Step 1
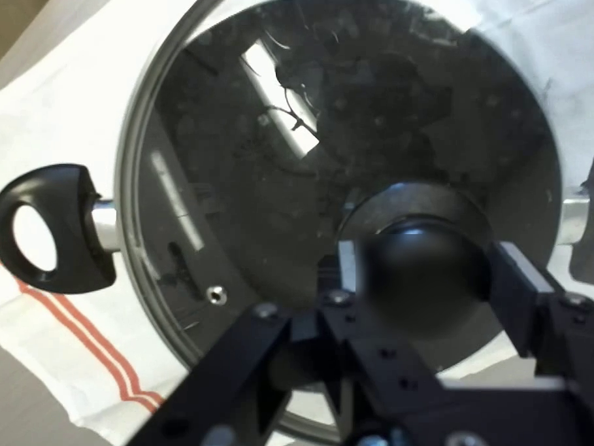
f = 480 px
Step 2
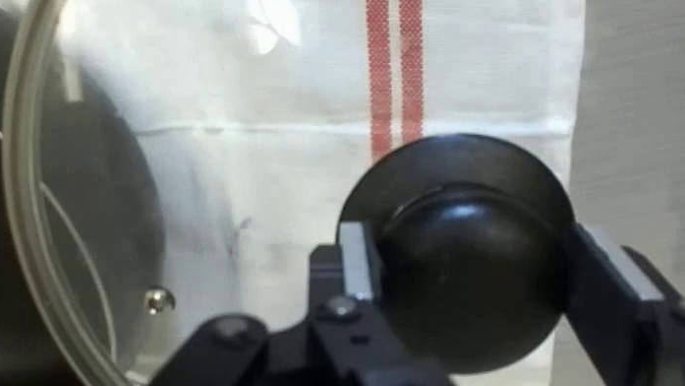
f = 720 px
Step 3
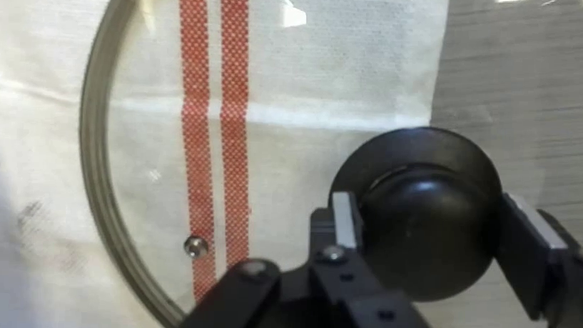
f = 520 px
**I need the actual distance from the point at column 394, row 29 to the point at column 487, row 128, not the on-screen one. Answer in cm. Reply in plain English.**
Just about 5.5 cm.

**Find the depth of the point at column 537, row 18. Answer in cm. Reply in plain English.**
18.5 cm.

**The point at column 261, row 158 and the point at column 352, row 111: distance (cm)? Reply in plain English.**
Approximately 4.1 cm.

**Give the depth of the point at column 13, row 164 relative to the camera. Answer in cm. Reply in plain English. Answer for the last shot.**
Close to 22.2 cm.

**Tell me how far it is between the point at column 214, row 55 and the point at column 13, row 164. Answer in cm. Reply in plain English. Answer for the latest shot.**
That's roughly 9.7 cm.

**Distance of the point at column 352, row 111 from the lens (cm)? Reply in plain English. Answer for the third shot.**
Roughly 20.3 cm.

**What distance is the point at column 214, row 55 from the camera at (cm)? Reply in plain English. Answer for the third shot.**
The point at column 214, row 55 sits about 19.8 cm away.

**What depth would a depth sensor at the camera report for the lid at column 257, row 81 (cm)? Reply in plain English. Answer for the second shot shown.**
About 34.2 cm from the camera.

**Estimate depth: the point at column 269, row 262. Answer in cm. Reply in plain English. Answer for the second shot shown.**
Close to 38.5 cm.

